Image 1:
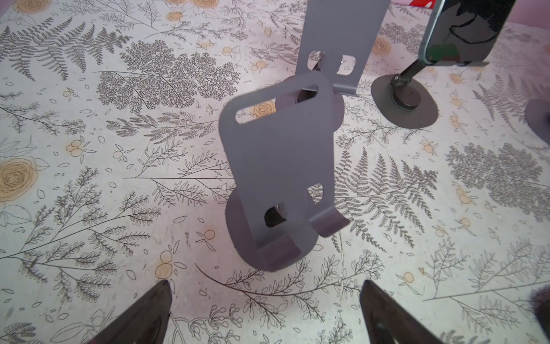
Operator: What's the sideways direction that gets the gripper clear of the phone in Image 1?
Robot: Left
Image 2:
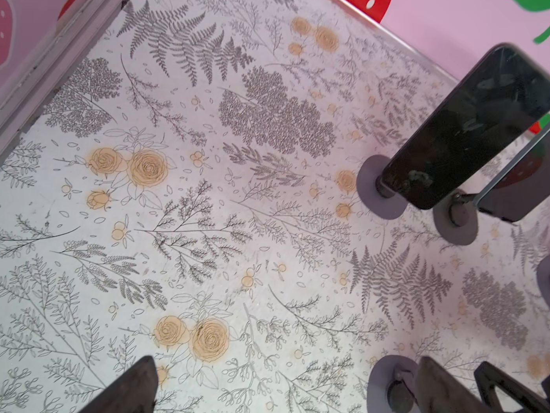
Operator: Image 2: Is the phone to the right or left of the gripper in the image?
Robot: Right
